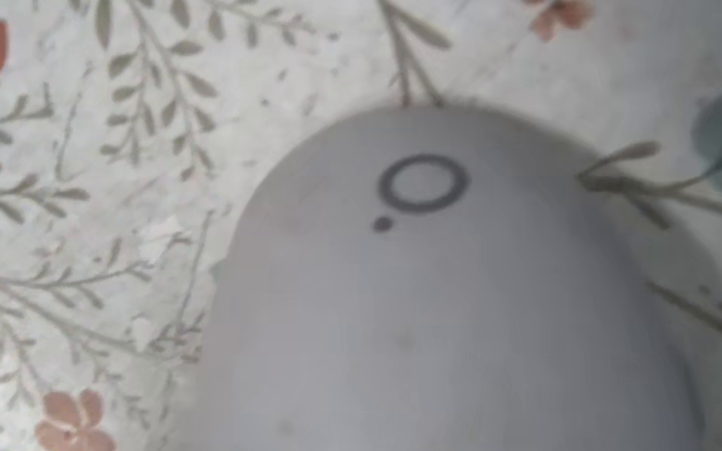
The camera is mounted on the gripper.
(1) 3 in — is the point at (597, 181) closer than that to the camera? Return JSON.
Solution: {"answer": false}
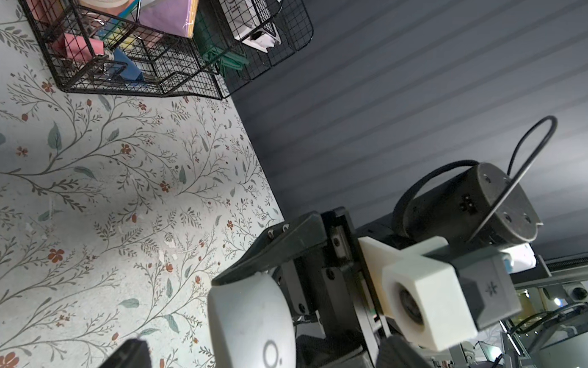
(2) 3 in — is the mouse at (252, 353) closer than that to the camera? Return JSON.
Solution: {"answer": false}
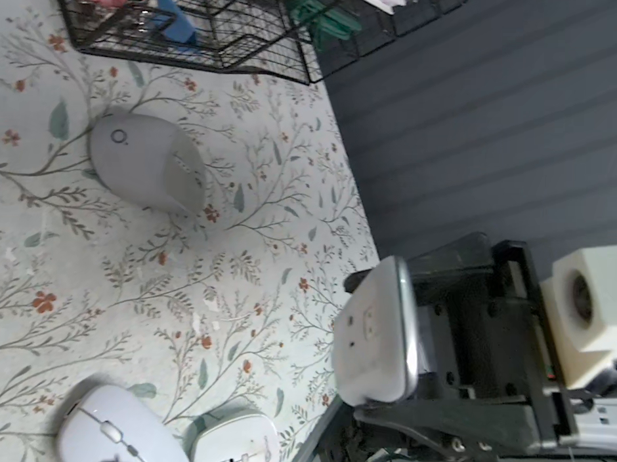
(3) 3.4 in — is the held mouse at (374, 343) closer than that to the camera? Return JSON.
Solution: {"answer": false}
